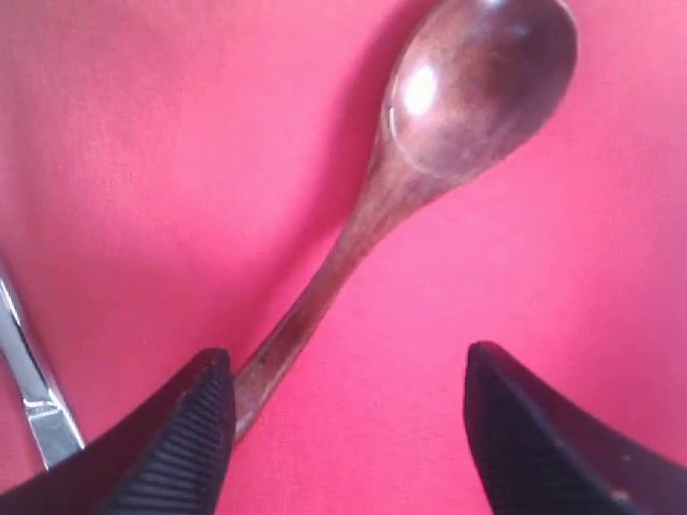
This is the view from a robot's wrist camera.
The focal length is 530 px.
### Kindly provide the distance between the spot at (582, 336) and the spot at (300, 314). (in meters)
I get 0.086 meters.

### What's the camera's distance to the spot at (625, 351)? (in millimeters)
162 millimeters, roughly.

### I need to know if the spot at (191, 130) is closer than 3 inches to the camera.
nope

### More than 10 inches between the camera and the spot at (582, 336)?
nope

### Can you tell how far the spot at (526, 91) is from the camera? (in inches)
I'd say 5.5 inches.

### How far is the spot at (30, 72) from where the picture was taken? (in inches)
Somewhere near 5.6 inches.

